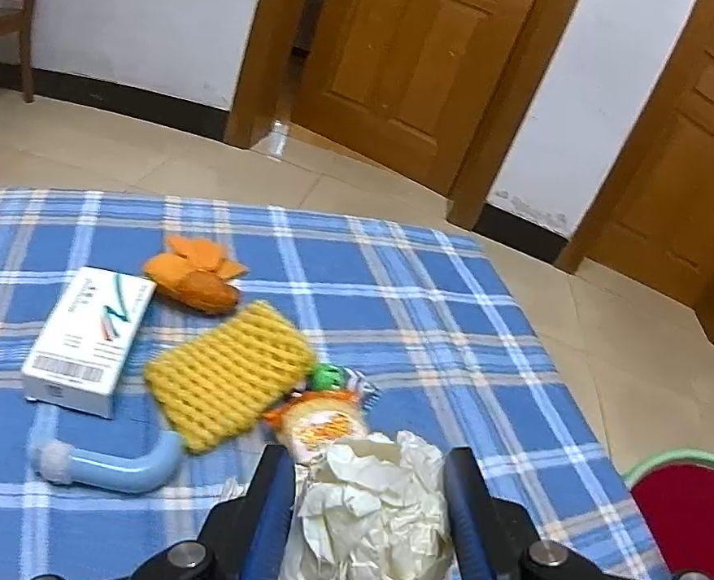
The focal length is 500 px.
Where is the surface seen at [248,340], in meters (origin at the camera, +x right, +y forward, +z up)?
(-0.057, 0.258, -0.026)

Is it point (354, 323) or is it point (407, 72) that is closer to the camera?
point (354, 323)

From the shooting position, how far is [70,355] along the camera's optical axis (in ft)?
0.711

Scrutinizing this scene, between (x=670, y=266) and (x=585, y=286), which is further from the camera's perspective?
(x=670, y=266)

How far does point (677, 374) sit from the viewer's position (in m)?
1.525

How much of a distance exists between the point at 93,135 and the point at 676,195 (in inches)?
91.34

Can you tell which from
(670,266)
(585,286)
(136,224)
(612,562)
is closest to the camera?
(612,562)

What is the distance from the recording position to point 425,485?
0.349ft

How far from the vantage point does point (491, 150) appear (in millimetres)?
1657

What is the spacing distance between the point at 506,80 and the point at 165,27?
1255 millimetres

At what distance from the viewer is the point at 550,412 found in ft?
1.041

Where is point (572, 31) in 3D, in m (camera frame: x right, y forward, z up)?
(0.676, 1.350, 0.847)

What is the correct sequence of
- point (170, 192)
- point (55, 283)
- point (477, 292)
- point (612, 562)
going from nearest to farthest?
1. point (612, 562)
2. point (55, 283)
3. point (477, 292)
4. point (170, 192)

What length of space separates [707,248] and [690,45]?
0.996 metres

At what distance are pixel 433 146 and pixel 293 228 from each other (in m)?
1.639

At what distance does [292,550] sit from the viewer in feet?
0.319

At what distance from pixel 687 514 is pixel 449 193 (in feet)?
5.561

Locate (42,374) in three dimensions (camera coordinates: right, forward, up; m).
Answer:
(-0.151, 0.203, -0.037)

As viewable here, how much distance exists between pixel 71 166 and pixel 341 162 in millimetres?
1023

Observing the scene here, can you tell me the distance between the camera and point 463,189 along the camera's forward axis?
5.760 feet

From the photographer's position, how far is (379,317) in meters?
0.342

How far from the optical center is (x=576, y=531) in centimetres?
24.0

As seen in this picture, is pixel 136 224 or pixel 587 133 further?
pixel 587 133
